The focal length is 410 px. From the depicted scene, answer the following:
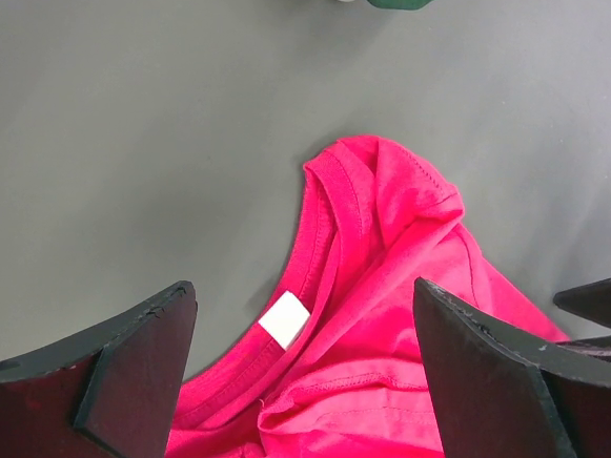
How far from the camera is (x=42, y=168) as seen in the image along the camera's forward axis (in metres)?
0.220

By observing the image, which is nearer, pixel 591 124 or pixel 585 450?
pixel 585 450

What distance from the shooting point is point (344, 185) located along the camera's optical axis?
0.845 ft

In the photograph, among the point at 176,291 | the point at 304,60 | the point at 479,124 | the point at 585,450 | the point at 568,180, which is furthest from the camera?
the point at 568,180

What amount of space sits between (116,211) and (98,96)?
0.068m

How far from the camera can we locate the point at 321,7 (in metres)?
0.286

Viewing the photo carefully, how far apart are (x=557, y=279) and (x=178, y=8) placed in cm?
34.4

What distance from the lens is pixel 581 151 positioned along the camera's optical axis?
354mm

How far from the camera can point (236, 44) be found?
263 millimetres

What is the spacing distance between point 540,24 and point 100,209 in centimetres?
37.7

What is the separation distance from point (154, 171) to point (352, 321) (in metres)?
0.145

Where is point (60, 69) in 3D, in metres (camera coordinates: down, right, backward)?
(-0.089, -0.138, -0.228)

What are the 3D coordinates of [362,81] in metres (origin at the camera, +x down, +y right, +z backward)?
(-0.104, 0.040, -0.291)

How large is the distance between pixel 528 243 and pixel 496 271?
43mm

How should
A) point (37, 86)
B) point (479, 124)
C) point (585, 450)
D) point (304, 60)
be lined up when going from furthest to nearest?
point (479, 124), point (304, 60), point (37, 86), point (585, 450)

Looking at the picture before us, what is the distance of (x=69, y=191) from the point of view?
223mm

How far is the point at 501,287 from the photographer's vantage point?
30.7cm

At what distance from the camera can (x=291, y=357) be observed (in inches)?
9.40

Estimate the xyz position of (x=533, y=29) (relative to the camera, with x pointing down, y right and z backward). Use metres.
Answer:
(-0.169, 0.193, -0.350)

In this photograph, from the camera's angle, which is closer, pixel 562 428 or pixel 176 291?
pixel 562 428

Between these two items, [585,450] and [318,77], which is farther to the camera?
[318,77]

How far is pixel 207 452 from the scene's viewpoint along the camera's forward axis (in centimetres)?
22.1

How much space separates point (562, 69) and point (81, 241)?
15.64 inches
